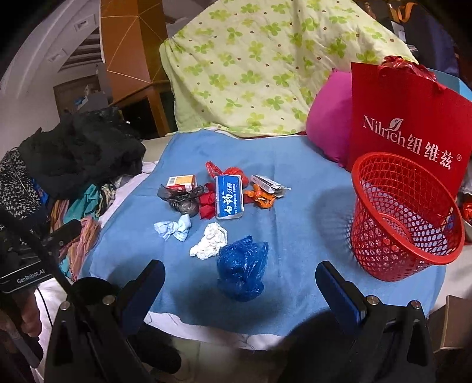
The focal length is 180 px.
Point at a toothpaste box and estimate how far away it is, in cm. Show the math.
Position in the image: (229, 196)
Edges: (229, 174), (230, 218)
Span in pixels = sqrt((230 - 229)^2 + (218 - 174)^2) = 44 px
Physical span: about 9.2 cm
Distance from the camera = focal length * physical span / span in pixels = 180 * 9.2 / 44 = 37.6 cm
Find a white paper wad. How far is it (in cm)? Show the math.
Position in the image: (210, 241)
Edges: (199, 259), (222, 227)
Span in pixels = sqrt((222 - 199)^2 + (259 - 227)^2) = 39 px
Physical span: about 7.2 cm
Distance from the camera = focal length * physical span / span in pixels = 180 * 7.2 / 39 = 33.2 cm
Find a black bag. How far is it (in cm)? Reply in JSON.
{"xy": [182, 200], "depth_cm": 41.2}
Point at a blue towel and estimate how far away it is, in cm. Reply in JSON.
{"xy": [295, 191], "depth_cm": 42.6}
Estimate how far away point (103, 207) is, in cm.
55.4
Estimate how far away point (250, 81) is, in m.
0.896
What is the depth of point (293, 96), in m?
0.874
